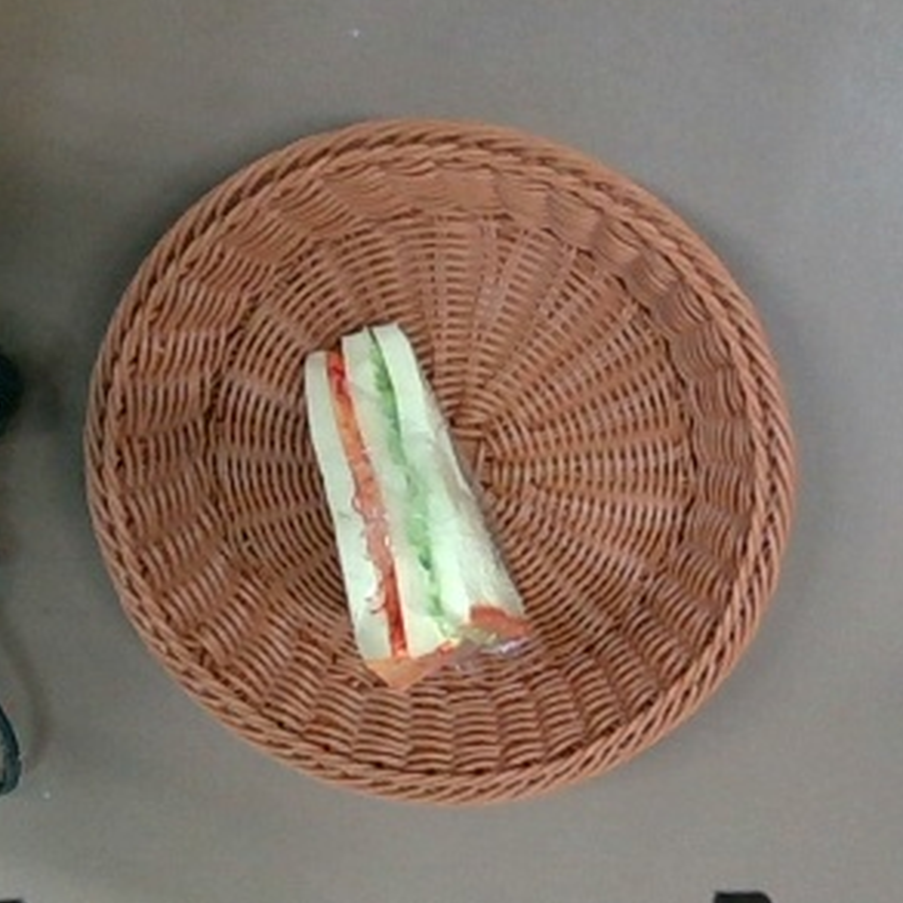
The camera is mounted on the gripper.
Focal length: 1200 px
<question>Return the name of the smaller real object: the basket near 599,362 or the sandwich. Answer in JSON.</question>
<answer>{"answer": "sandwich"}</answer>
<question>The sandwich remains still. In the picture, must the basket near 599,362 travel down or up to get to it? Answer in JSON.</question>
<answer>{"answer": "down"}</answer>
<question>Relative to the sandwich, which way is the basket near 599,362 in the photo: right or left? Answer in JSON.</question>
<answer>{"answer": "right"}</answer>
